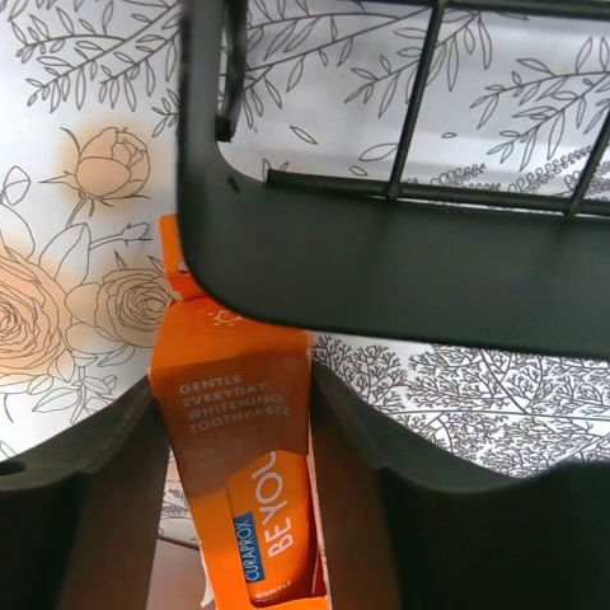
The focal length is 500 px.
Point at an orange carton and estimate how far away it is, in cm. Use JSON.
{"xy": [229, 375], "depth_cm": 11.6}
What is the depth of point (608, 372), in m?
0.150
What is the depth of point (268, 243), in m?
0.066
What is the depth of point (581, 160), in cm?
11.7
